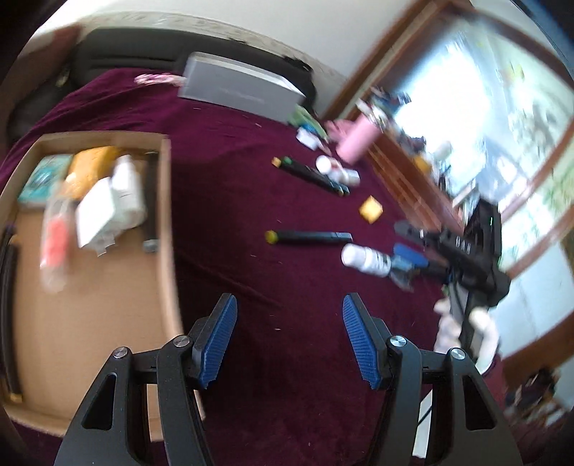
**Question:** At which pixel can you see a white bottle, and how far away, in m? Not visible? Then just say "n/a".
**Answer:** (126, 190), 0.158 metres

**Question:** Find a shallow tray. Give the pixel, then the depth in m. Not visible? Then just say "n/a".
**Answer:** (166, 201), 0.171 metres

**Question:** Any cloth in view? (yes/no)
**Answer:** yes

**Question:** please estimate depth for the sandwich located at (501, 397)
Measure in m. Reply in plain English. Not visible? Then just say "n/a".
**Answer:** n/a

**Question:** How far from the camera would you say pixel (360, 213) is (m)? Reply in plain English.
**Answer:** Pixel (360, 213) sits 0.421 metres from the camera.

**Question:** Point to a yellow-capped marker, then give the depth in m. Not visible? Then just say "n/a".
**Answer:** (309, 237), 0.279 metres

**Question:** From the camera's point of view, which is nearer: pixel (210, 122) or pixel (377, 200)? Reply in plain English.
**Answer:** Measured from the camera, the closer of pixel (210, 122) and pixel (377, 200) is pixel (210, 122).

